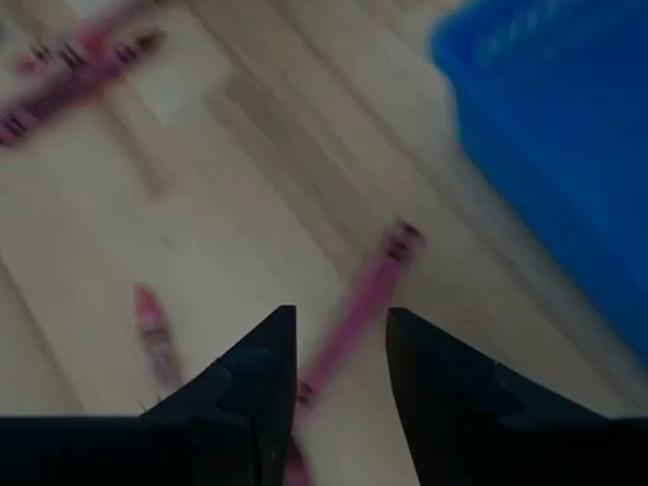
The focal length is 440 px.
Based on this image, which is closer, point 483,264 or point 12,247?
point 483,264

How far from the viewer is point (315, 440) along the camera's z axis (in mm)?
159

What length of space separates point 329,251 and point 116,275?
89 millimetres

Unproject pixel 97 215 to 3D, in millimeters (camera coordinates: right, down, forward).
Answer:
(-98, -12, 188)

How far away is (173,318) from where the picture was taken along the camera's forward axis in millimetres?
174

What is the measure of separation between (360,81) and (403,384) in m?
0.133

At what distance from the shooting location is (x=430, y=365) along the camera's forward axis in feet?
0.257

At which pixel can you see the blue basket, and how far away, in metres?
(614, 149), 0.165 metres

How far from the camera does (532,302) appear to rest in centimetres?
15.9

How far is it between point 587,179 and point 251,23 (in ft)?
0.496

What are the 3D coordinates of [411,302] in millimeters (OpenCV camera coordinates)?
(32, 22, 164)

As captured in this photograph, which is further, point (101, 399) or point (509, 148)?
point (101, 399)

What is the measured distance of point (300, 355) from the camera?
16.5 centimetres

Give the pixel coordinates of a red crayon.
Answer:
[157,332]

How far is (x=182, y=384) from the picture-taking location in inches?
6.60

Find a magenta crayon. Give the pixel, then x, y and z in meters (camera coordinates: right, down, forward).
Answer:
[362, 305], at (0.014, 0.022, 0.162)

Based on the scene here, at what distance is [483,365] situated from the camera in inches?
2.93

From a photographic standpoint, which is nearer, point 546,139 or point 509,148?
point 509,148

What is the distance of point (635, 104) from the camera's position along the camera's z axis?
167 mm

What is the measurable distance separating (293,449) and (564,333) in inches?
4.02
